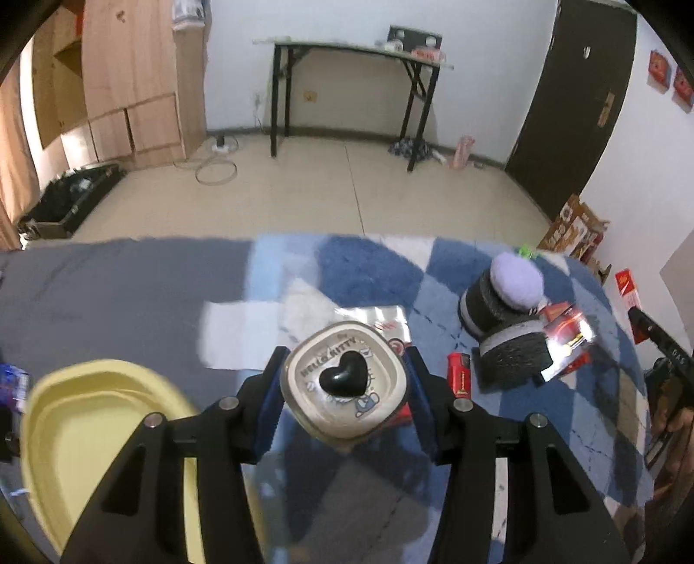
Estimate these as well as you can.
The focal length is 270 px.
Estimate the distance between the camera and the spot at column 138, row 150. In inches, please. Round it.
46
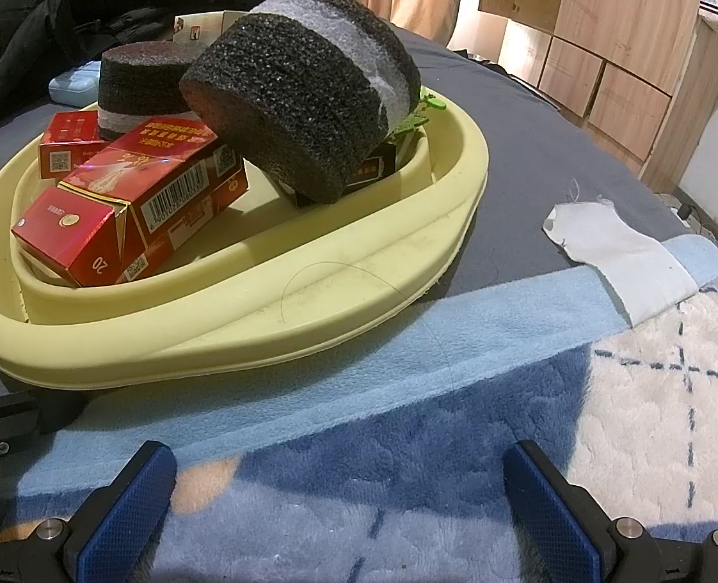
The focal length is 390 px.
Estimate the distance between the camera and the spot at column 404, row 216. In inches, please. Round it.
5
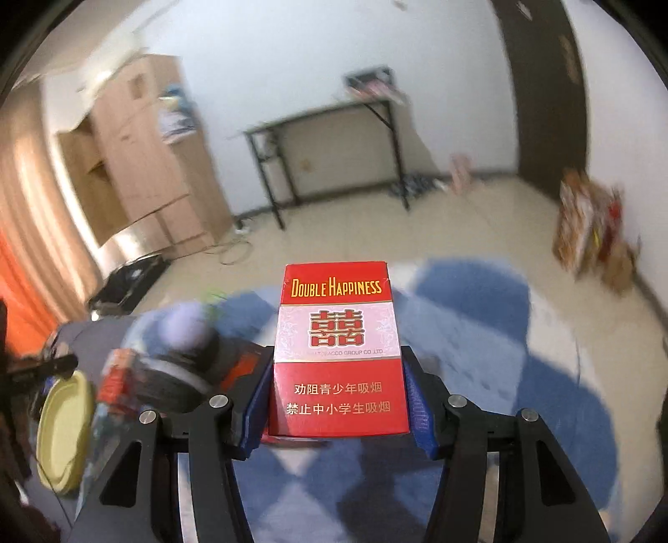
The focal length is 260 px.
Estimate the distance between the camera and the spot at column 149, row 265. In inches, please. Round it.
65
